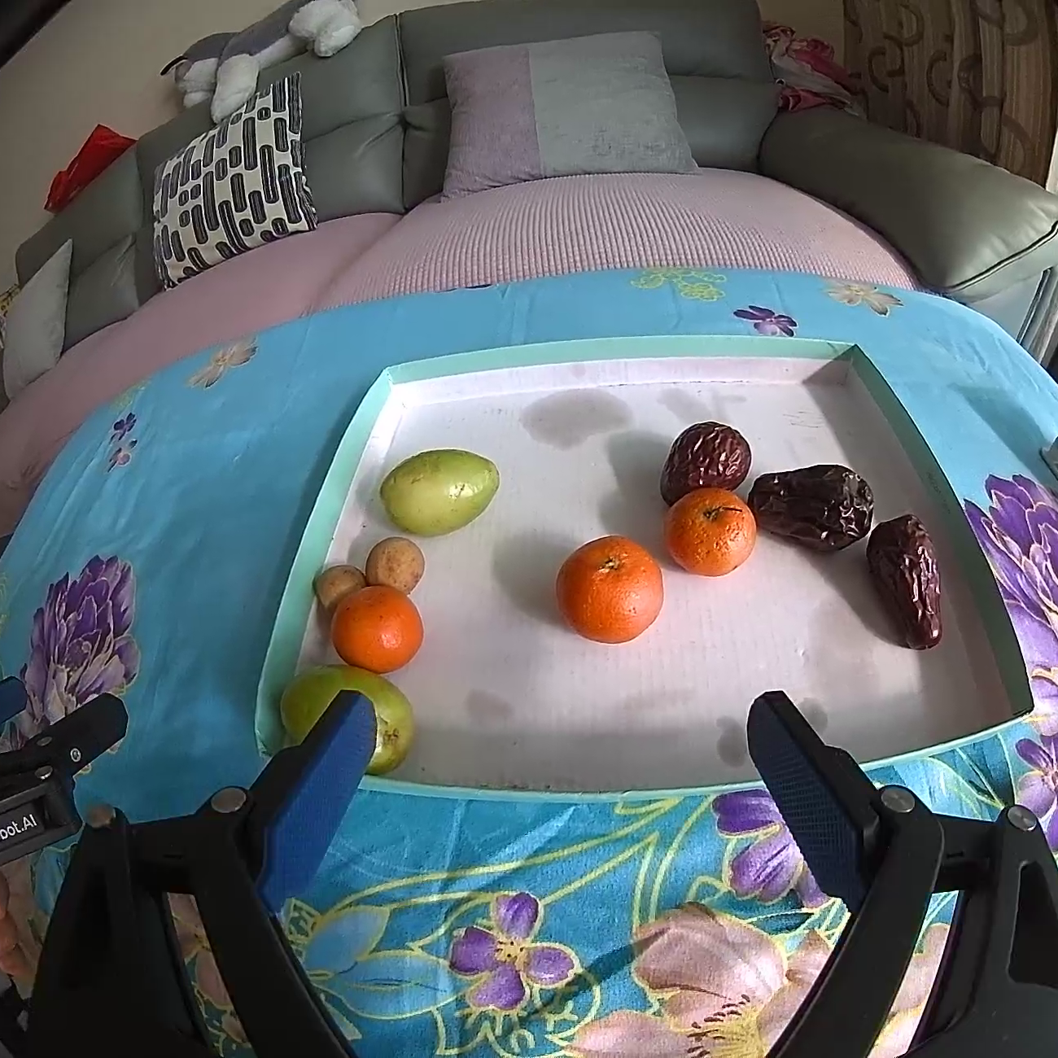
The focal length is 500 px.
> In this photo, with respect to the orange at pixel column 608, row 585, does the black-and-white cushion at pixel column 233, row 192 appear left or right?
left
> To get the black-and-white cushion at pixel column 233, row 192 over to the tray at pixel column 518, row 703, would it have to go right or left in the image?
right
> If the black-and-white cushion at pixel column 233, row 192 stays put, does the orange at pixel column 608, row 585 need a nudge closer to the camera or farther from the camera to meet it?
farther
